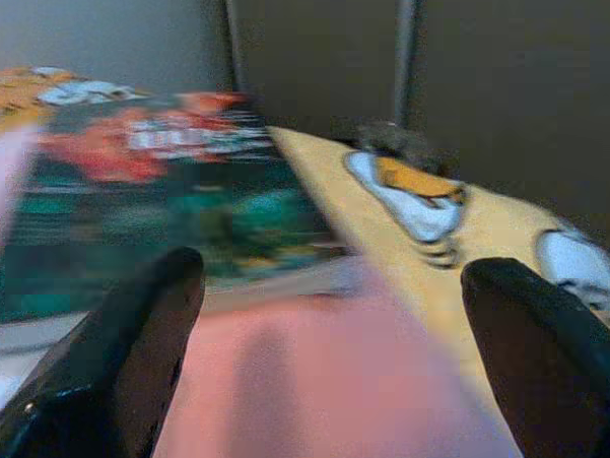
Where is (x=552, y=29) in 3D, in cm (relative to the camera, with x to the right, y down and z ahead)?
(55.6, -44.7, 92.8)

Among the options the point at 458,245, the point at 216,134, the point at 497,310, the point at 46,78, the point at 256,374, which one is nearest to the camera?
the point at 497,310

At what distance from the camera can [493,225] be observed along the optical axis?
0.42m

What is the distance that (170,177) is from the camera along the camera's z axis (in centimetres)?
23.2

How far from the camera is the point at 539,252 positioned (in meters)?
0.39

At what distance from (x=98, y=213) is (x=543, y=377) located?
0.657 feet

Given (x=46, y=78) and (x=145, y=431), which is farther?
(x=46, y=78)

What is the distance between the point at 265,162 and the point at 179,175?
1.98 inches

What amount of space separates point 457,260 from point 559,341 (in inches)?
12.96

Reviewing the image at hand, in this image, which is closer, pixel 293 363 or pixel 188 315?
pixel 188 315

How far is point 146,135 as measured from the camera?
0.880 ft

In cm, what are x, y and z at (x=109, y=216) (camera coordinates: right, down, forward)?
(-9.8, -0.6, 20.3)

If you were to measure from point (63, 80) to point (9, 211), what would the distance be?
92.1cm

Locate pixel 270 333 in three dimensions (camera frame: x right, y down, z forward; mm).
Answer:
(-14, 40, 160)

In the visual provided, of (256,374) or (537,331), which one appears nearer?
(537,331)

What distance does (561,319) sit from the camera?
70 millimetres

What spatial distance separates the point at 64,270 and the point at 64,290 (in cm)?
1.2

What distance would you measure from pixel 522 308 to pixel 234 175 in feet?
0.60

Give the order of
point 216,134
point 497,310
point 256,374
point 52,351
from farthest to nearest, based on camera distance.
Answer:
point 216,134 → point 256,374 → point 497,310 → point 52,351

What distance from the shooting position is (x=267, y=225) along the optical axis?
7.91 inches

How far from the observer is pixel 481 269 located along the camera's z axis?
0.09m

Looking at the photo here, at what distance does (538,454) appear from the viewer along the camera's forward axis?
0.07 m

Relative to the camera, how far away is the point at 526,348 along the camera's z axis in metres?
0.08
